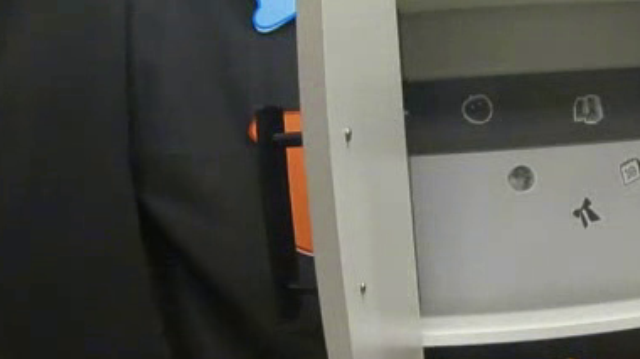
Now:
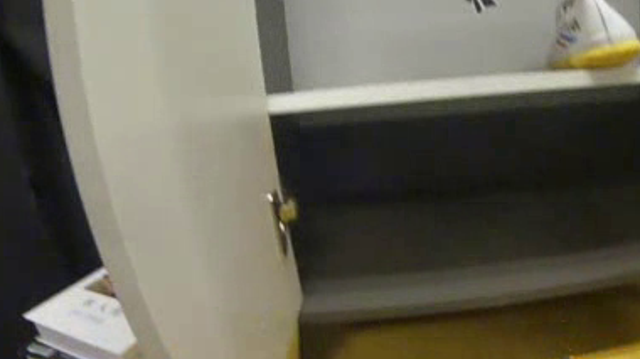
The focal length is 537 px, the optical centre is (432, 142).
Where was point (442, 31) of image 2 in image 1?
[554, 248]
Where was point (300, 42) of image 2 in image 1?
[430, 261]
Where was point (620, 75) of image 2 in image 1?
out of view
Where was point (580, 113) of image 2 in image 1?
out of view
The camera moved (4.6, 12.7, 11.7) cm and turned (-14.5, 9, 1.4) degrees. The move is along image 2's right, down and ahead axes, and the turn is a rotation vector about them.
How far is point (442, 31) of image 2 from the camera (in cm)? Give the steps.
In image 1: (554, 248)
Lens distortion: too large to triangulate
Depth ≈ 70.4 cm
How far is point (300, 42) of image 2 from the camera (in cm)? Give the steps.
In image 1: (430, 261)
Lens distortion: too large to triangulate
Depth ≈ 68.8 cm
